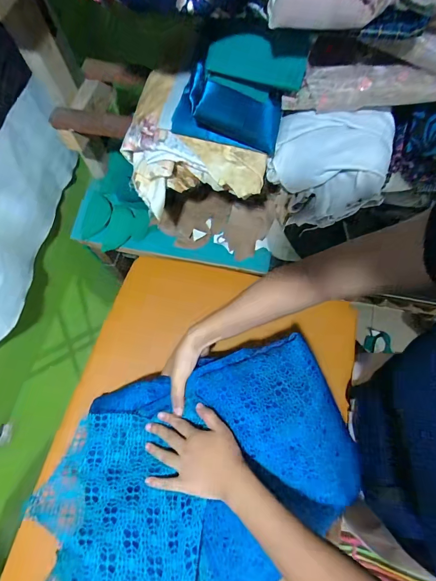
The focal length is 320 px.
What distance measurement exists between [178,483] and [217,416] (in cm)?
9.5

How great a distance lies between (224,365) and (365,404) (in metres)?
0.230

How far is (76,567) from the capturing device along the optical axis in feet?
1.241

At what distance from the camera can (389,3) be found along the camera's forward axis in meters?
0.331

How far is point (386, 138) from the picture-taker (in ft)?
1.509

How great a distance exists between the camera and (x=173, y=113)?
0.502m

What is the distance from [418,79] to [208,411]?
53.4 centimetres

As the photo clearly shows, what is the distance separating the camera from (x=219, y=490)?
389 millimetres

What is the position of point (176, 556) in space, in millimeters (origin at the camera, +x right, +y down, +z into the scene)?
(-50, 320, 379)

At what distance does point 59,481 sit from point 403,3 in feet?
2.289

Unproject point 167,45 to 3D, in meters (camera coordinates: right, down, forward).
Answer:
(-0.072, -0.351, 0.452)

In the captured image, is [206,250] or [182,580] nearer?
[182,580]

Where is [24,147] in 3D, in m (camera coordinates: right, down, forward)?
(-0.437, -0.324, 0.713)

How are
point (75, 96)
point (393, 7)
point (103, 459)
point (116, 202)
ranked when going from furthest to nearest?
point (116, 202) → point (75, 96) → point (103, 459) → point (393, 7)

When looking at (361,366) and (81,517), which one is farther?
(361,366)

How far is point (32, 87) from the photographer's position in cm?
69.5

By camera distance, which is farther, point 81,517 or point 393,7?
point 81,517

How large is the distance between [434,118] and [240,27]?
0.316 m

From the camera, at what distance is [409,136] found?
0.503 m

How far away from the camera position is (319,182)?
500mm

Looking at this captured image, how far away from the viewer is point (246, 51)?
1.423 ft

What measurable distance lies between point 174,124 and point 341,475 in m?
0.567

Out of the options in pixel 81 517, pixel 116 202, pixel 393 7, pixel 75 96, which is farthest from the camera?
pixel 116 202
